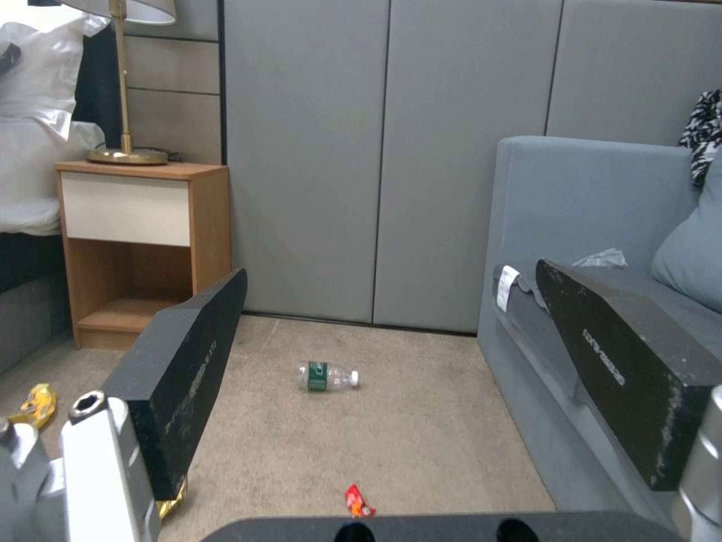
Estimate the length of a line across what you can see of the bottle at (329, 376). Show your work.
Real size ≈ 17.2 cm
Edge pixels: (297, 376), (358, 376)
Size in pixels = 358 − 297 = 61 px
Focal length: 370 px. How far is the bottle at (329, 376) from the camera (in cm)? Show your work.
Distance = focal length × real size ÷ size in pixels = 370 × 17.2 ÷ 61 = 104.3 cm
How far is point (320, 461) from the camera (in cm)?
77.1
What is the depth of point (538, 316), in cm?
73.6
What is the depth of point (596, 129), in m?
1.130
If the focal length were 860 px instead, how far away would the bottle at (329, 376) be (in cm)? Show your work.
Distance = focal length × real size ÷ size in pixels = 860 × 17.2 ÷ 61 = 242.5 cm
